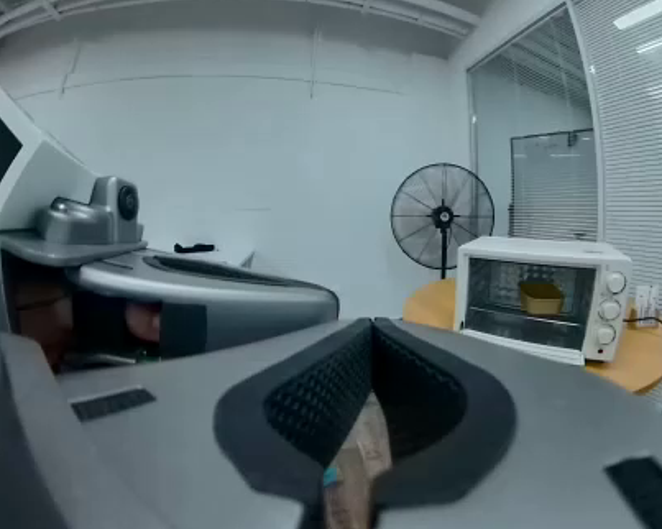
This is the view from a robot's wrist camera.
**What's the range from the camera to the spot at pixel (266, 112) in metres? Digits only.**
1.77

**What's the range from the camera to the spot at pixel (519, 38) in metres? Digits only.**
0.92

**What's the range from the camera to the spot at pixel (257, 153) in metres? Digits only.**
1.84

